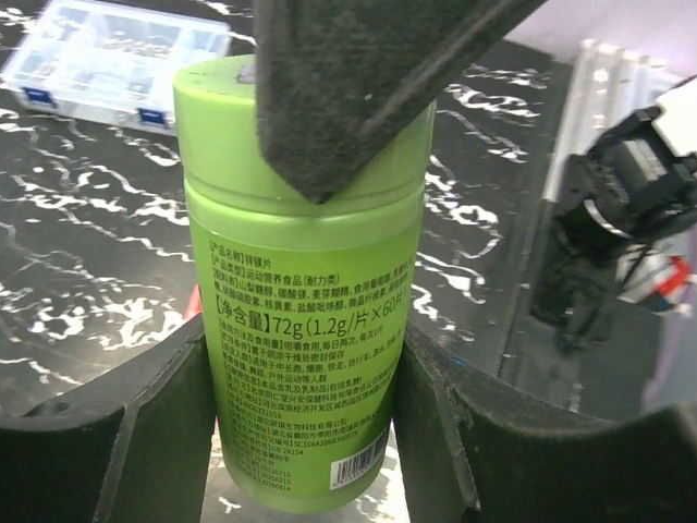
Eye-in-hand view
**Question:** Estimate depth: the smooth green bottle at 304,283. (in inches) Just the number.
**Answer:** 3.4

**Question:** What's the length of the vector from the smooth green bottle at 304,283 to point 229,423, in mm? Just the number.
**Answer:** 51

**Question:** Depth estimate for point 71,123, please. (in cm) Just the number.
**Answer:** 47.2

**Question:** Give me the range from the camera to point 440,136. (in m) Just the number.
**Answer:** 0.520

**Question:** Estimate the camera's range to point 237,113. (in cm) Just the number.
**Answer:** 7.1

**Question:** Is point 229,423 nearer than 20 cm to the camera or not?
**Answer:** yes

